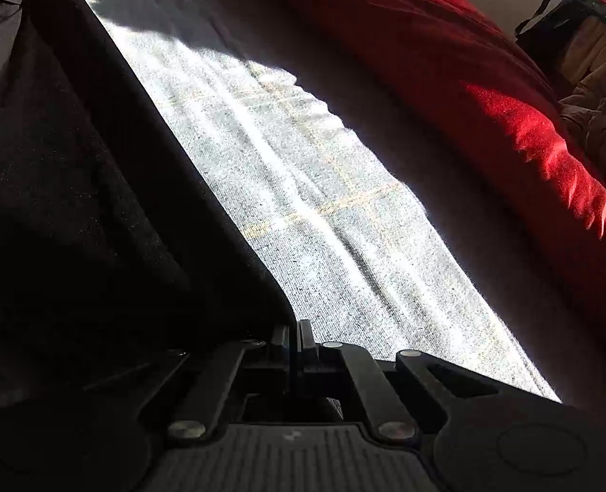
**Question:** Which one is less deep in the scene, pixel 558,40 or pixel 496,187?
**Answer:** pixel 496,187

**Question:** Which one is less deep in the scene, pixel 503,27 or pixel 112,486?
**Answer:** pixel 112,486

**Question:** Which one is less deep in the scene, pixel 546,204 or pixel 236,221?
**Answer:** pixel 236,221

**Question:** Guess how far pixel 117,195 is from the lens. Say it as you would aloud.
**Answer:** fifteen centimetres

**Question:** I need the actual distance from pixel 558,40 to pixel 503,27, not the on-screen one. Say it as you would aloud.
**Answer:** seventy-one centimetres

